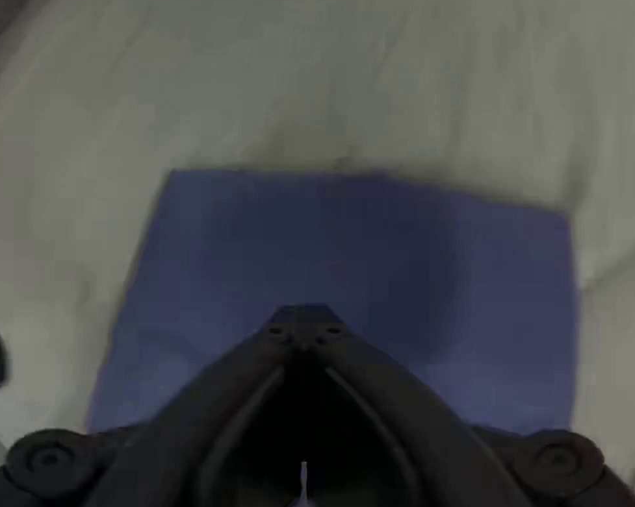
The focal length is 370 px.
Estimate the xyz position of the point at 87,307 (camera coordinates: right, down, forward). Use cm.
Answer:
(-15.4, 4.5, 22.1)

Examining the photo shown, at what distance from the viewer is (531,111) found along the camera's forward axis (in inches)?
6.82

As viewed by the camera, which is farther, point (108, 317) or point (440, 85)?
point (108, 317)

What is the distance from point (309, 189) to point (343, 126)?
0.144 ft

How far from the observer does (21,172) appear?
28.6 centimetres

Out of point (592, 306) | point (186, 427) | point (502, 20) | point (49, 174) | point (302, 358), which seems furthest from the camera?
point (49, 174)

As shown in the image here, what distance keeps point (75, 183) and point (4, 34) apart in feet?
1.941

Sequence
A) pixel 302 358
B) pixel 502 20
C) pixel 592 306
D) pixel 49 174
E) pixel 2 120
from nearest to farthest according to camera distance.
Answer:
1. pixel 302 358
2. pixel 592 306
3. pixel 502 20
4. pixel 49 174
5. pixel 2 120

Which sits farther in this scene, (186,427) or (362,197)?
(362,197)

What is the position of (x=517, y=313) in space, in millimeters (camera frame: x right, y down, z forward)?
(88, 31, 151)

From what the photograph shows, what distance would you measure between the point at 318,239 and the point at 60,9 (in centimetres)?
56.4

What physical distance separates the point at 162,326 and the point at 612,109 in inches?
11.22

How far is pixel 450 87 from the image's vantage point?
0.190 metres

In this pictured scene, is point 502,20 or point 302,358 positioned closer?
point 302,358

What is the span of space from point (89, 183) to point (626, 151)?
0.363 metres

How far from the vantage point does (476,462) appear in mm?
55

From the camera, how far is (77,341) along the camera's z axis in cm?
21.8

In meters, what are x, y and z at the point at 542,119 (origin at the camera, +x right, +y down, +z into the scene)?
(0.126, -0.066, 0.171)

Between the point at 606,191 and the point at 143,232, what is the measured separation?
0.272 metres

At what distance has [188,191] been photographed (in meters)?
0.218

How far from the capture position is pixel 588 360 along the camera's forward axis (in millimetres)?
140

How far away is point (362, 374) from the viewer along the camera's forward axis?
3.28 inches

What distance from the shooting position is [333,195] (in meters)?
0.190
